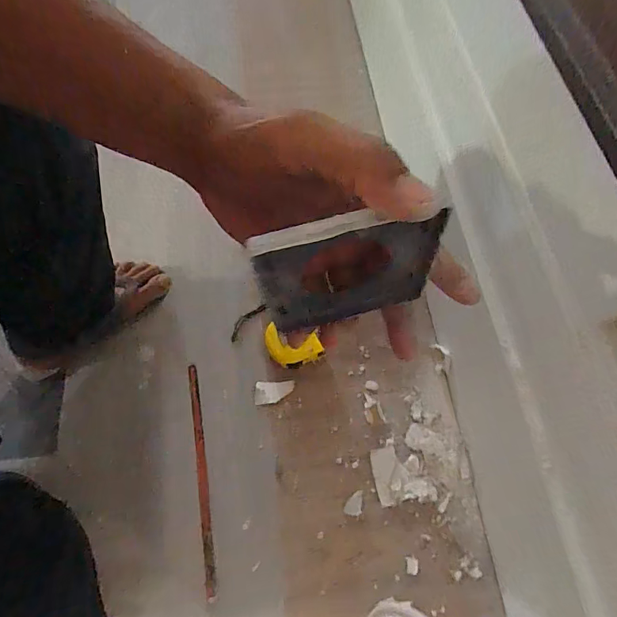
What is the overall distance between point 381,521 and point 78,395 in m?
0.474

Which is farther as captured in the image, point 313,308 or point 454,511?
point 454,511

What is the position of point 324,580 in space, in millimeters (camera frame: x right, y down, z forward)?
(21, 345, 537)

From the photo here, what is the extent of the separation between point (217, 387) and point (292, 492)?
0.619 ft

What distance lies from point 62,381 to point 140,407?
124mm

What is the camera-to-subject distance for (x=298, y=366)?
65.5 cm

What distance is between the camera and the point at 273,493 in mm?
579

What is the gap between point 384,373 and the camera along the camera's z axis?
0.653 meters

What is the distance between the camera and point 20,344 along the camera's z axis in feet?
1.735

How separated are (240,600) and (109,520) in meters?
0.201

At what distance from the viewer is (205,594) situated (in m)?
0.526

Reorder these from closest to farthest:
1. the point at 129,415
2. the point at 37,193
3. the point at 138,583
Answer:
1. the point at 37,193
2. the point at 138,583
3. the point at 129,415

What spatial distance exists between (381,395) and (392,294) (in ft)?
1.420

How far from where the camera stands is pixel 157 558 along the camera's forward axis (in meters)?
0.543

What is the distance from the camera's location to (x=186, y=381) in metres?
0.652

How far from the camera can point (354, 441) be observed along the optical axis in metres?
0.606

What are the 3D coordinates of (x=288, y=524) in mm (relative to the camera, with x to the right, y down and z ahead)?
(-26, 287, 562)

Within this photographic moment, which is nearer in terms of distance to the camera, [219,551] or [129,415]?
[219,551]

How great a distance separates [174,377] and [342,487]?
11.75 inches

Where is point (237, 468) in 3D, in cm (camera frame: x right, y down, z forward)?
(-9.9, 22.5, 59.6)

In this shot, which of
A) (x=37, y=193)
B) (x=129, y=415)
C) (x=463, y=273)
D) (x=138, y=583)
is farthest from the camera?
(x=129, y=415)

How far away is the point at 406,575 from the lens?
21.22 inches

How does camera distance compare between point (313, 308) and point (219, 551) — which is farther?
point (219, 551)
